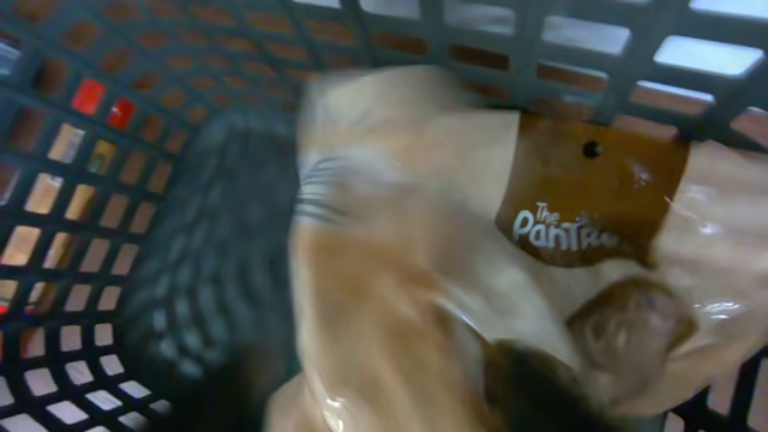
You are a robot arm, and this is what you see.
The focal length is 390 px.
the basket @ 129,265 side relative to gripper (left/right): left
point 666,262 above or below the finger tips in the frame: above
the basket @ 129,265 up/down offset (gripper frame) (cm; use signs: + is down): 9.0
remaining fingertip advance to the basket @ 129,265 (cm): 18.4
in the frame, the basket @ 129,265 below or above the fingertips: above
